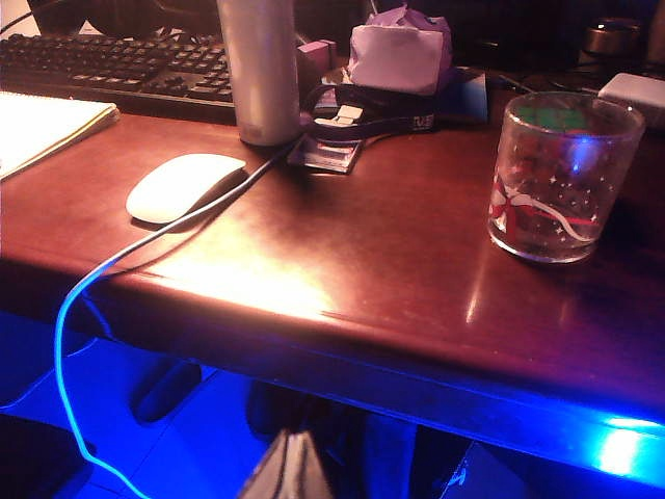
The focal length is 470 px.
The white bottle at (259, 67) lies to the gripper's left.
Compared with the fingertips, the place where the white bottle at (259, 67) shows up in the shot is higher.
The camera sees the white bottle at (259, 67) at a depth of 43.0 centimeters.
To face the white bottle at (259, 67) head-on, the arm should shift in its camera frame up.
